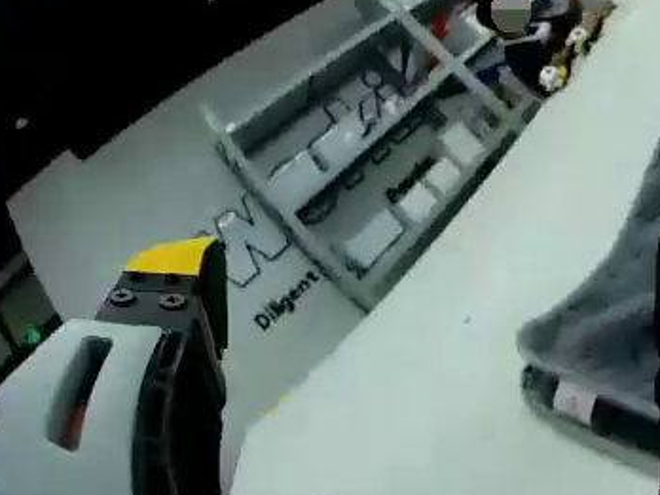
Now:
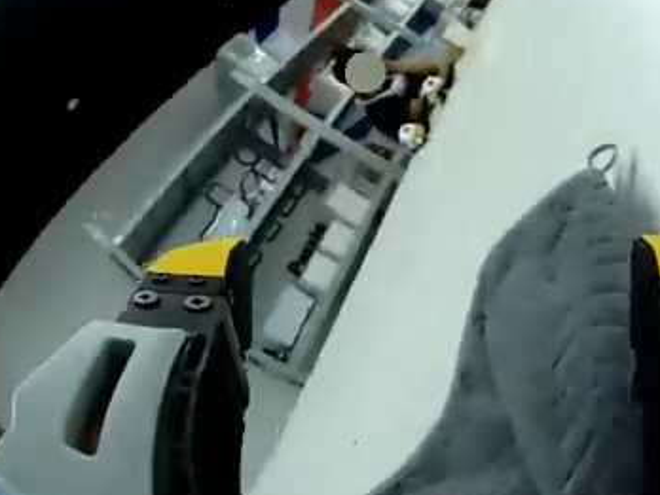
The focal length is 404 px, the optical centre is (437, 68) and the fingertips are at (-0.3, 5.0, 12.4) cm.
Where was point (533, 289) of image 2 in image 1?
out of view
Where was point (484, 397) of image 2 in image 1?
out of view
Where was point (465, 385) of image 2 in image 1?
[641, 221]
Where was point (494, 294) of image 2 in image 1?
out of view
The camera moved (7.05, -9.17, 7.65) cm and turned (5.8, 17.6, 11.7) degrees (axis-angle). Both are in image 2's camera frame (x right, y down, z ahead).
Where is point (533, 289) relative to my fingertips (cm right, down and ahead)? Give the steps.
Match in image 1: out of view, so can't triangulate
Depth ≈ 19.4 cm
Right of the camera ≈ 5.3 cm
Down from the camera ≈ 12.2 cm
Offset = (right, down, depth) − fingertips = (5.3, 12.2, 19.4) − (-0.3, 5.0, 12.4) = (5.6, 7.2, 7.0) cm
Between the fingers? no
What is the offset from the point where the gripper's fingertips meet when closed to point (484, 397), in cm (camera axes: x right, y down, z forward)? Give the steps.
Match in image 1: out of view, so can't triangulate
Depth ≈ 17.3 cm
Right of the camera ≈ 2.7 cm
Down from the camera ≈ 18.9 cm
Offset = (right, down, depth) − fingertips = (2.7, 18.9, 17.3) − (-0.3, 5.0, 12.4) = (3.0, 13.9, 4.9) cm
Between the fingers? no
